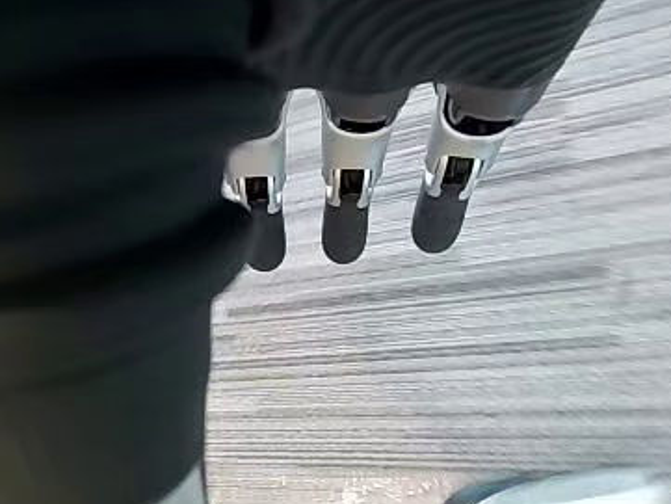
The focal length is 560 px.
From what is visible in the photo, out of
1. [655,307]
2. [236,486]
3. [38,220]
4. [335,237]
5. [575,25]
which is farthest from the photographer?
[236,486]

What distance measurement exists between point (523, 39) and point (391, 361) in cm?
54.2

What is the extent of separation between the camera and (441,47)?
0.288 feet

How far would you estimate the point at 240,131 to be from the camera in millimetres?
61

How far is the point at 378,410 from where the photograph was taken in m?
0.603

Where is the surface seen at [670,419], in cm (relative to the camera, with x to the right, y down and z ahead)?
(29.2, 14.8, 50.6)

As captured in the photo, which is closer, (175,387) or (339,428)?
(175,387)

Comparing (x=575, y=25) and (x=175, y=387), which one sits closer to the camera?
(x=175, y=387)

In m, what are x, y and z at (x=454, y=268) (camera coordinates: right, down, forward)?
(0.126, 0.020, 0.612)

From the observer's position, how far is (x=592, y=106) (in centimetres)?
60.3

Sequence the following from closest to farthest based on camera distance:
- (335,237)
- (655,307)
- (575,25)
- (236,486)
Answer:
(575,25), (335,237), (655,307), (236,486)

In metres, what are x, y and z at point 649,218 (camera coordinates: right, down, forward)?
(0.293, -0.029, 0.555)

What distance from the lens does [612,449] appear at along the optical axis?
514 millimetres

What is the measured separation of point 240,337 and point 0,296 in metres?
0.662

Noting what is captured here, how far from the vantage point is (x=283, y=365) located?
2.168ft

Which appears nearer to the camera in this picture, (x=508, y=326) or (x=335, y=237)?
(x=335, y=237)

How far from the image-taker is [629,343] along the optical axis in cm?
53.3

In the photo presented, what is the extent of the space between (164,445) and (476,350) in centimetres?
55.3

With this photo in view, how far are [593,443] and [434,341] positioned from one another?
17.3 centimetres

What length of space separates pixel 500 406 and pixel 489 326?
0.080 metres

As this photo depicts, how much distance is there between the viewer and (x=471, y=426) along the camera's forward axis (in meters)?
0.563

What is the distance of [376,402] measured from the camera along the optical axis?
0.606 meters

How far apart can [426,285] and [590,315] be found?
160 millimetres
